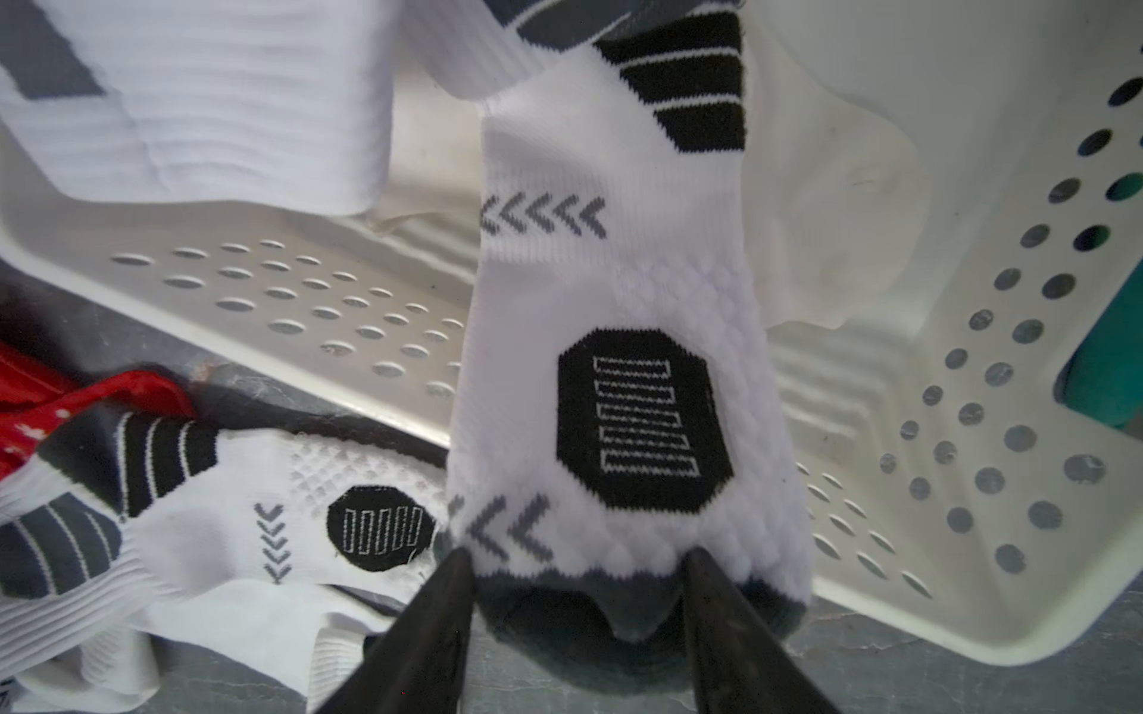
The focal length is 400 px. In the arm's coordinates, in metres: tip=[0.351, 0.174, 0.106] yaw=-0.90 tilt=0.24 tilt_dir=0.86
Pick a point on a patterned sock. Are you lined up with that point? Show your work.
Patterned sock: pixel (618, 297)
Where the gripper would land: (585, 419)
Gap right in the image ≈ 0.010 m
Gap up in the image ≈ 0.057 m
Image right, in the arm's axes = (cos(yaw), sin(yaw)) = (cos(-0.90), sin(-0.90)) = (0.622, -0.783)
Image up, in the arm's axes = (-sin(yaw), cos(yaw)) = (0.783, 0.622)
Move = gap right · image right + gap up · image up = 0.010 · (0.622, -0.783) + 0.057 · (0.783, 0.622) = (0.051, 0.028) m
Goal = tip + move = (0.351, 0.174) + (0.051, 0.028) = (0.402, 0.202) m
Length of the move = √(0.051² + 0.028²) = 0.058 m
Lined up (within 0.02 m)? 0.058 ≥ 0.02, so no
